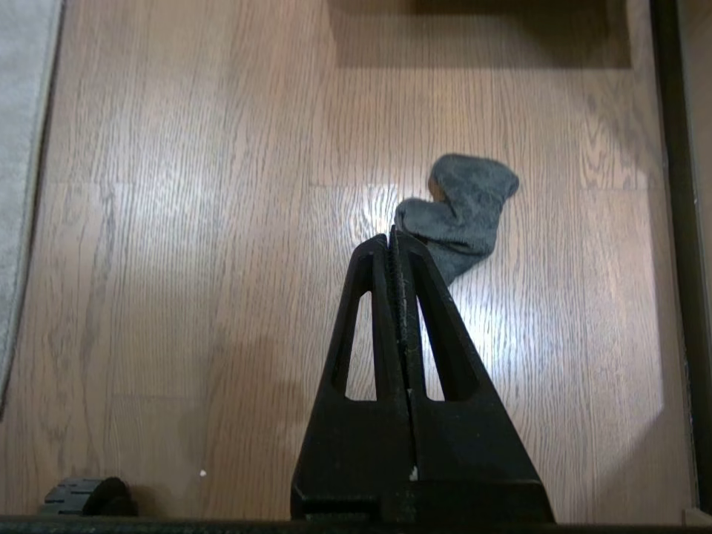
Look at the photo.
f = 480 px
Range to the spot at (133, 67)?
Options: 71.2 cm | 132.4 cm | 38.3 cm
71.2 cm
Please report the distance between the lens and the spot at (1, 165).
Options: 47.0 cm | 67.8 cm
67.8 cm
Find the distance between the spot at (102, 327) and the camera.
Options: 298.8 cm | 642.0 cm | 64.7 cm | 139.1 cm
64.7 cm
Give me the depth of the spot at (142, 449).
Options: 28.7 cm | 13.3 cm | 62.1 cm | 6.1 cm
62.1 cm
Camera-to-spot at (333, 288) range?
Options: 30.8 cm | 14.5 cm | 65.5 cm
65.5 cm
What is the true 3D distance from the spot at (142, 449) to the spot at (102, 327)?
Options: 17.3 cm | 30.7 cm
17.3 cm
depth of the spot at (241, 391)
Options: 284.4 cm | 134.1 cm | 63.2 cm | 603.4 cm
63.2 cm
